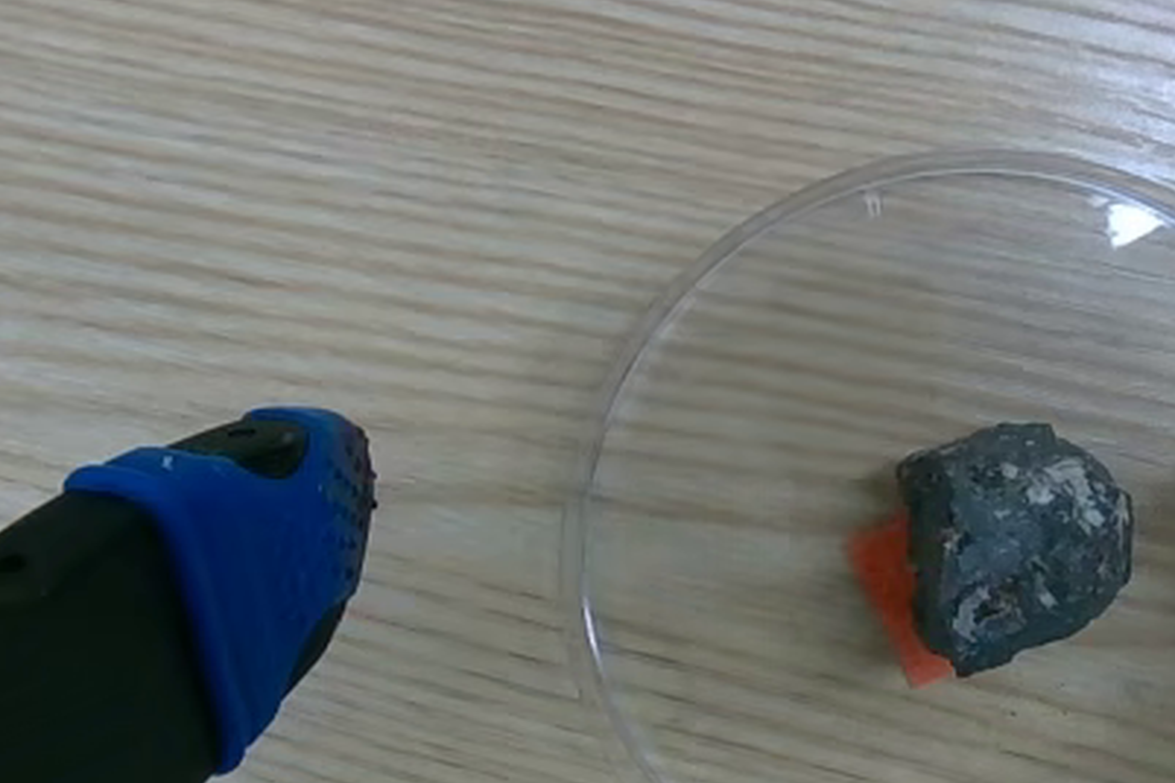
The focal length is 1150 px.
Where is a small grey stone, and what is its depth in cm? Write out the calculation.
Location: (1024, 521)
Edge pixels: (915, 575), (1130, 497)
Span in pixels = sqrt((1130 - 915)^2 + (575 - 497)^2) = 229 px
Actual span ≈ 2.5 cm
Depth = focal length * actual span / span in pixels = 1150 * 2.5 / 229 = 12.6 cm
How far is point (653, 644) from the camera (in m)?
0.14
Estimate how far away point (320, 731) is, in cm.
14.5
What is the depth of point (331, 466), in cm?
10.7
